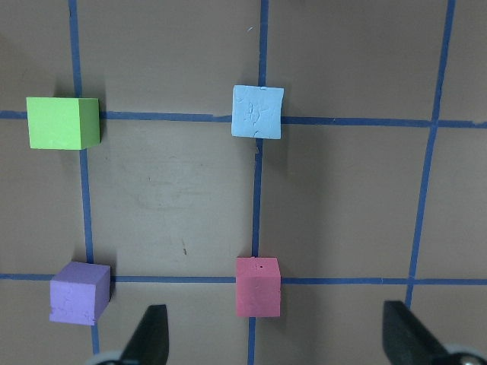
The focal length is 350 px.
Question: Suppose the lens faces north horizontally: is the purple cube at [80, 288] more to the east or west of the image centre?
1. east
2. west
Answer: 2

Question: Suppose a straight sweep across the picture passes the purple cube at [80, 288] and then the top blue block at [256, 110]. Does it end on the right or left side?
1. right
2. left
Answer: 1

